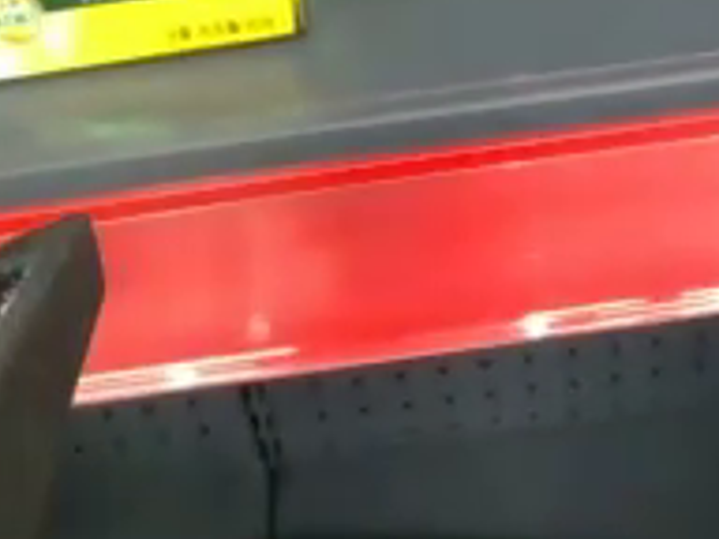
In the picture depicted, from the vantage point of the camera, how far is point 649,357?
735mm

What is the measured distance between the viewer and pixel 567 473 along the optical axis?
2.358 feet

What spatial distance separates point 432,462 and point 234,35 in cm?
49.3

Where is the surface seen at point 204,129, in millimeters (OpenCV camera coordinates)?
(-32, -29, 263)

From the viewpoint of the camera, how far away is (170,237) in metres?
0.260

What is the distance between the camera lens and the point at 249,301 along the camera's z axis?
0.861 feet

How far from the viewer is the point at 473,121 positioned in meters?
0.249

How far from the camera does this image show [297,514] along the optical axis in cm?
73.3

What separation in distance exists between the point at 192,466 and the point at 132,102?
0.523 meters

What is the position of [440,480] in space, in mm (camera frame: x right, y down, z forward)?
(49, 128, 733)

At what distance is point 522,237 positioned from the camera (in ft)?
0.829

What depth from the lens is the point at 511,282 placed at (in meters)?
0.256

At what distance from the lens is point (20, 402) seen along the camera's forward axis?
4.32 inches

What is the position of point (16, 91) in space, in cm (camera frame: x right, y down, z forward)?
(-7.9, -4.1, 29.5)
